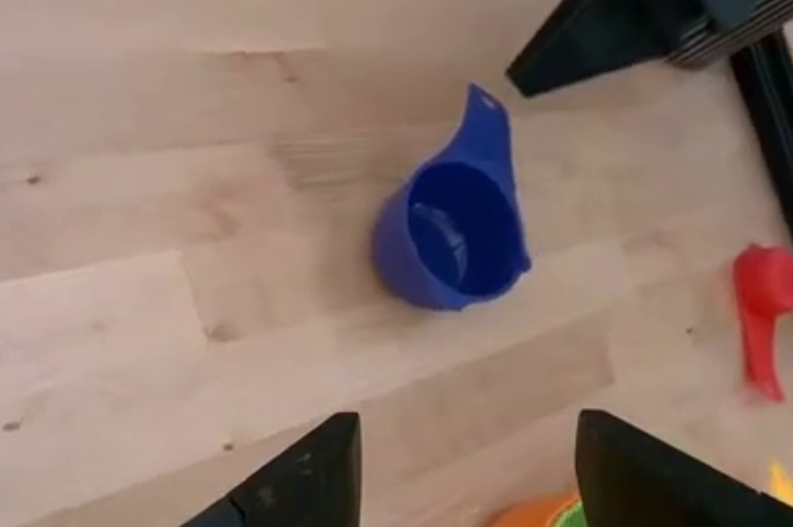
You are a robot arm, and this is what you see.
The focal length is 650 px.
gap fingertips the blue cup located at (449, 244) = 27.1 centimetres.
